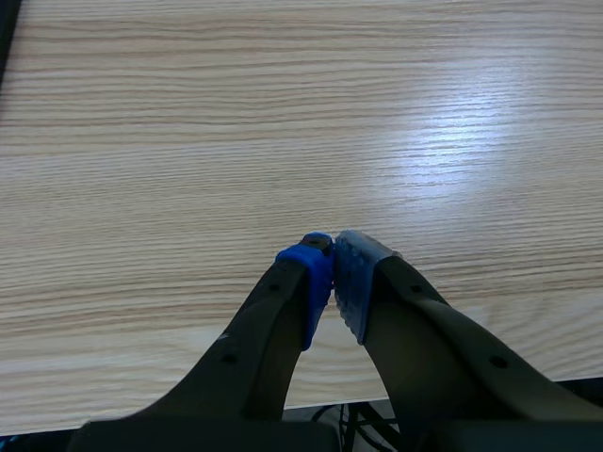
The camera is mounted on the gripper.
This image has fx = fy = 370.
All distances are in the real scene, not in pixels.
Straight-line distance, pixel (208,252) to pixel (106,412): 75 millimeters.
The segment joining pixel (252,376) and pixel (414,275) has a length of 51 millimeters.
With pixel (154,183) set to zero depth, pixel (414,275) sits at -77 millimeters.
